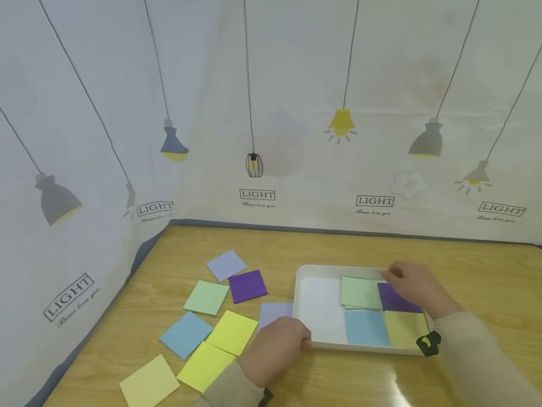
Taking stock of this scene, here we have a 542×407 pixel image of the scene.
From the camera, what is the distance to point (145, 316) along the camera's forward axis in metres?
0.603

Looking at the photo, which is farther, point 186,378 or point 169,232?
point 169,232

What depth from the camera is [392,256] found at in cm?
68.5

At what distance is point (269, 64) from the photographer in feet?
1.749

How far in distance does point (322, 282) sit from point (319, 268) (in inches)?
1.25

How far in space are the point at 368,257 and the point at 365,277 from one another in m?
0.079

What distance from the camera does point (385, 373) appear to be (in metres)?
0.476

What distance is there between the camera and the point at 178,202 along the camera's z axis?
730 millimetres

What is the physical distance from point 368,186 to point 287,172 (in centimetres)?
19.7

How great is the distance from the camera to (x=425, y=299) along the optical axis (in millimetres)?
446

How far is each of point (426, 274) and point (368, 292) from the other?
0.148 m

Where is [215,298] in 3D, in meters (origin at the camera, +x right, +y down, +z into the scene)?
(-0.118, 0.226, 0.614)

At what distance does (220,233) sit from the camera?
80.4 cm

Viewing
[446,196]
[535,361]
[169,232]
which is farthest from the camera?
[169,232]

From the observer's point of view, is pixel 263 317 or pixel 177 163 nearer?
pixel 263 317

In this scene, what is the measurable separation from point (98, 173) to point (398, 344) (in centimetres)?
64.1

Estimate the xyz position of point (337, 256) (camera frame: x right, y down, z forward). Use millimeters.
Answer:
(165, 146, 695)

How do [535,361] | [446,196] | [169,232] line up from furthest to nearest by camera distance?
1. [169,232]
2. [446,196]
3. [535,361]

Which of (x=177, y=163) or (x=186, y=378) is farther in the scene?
(x=177, y=163)

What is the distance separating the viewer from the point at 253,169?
0.681 meters

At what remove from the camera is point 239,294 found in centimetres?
62.4

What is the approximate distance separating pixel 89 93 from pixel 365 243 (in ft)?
2.264

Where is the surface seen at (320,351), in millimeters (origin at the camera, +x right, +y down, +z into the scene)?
(90, 296, 504)
